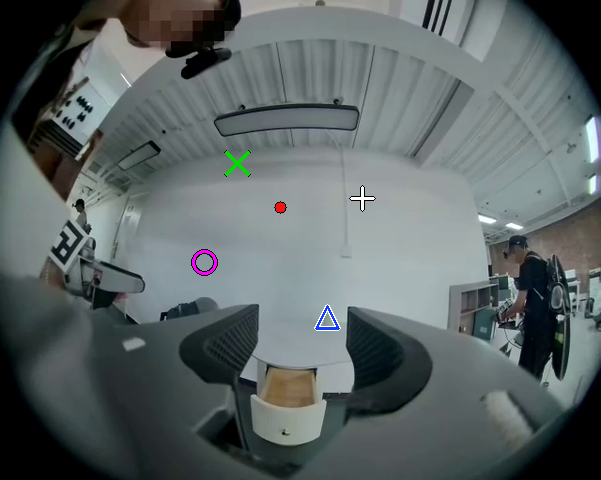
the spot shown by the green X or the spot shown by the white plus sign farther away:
spot shown by the green X
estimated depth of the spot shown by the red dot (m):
1.25
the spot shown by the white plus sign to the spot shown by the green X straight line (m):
1.44
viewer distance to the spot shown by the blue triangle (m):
0.90
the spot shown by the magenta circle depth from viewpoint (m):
1.18
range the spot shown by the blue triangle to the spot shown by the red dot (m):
0.97
